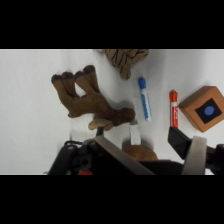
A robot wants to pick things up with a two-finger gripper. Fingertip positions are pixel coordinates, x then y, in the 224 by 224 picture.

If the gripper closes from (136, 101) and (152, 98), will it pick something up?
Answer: Yes

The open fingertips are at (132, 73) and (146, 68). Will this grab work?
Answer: No

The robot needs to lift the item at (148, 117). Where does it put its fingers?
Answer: [[137, 101], [151, 98]]

